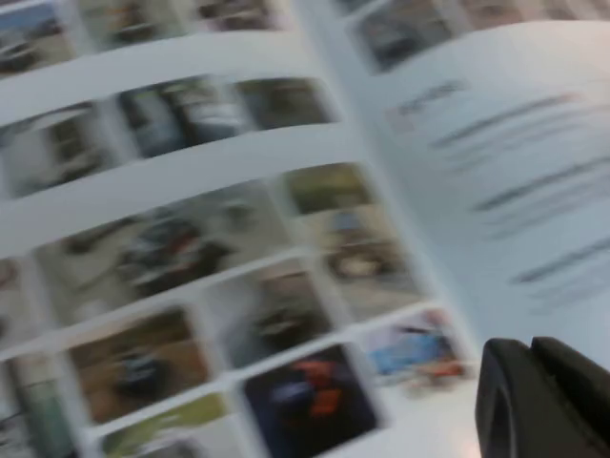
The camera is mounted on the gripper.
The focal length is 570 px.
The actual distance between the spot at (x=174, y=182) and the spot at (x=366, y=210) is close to 0.080 m.
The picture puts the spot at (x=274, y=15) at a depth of 0.278 m.
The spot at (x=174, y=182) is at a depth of 0.227 m.
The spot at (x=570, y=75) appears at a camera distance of 0.269 m.
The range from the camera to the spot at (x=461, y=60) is 0.275 m.
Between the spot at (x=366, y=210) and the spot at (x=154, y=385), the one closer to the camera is the spot at (x=154, y=385).
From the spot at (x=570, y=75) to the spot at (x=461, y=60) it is 0.050 m.
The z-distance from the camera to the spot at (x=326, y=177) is 0.244 m.
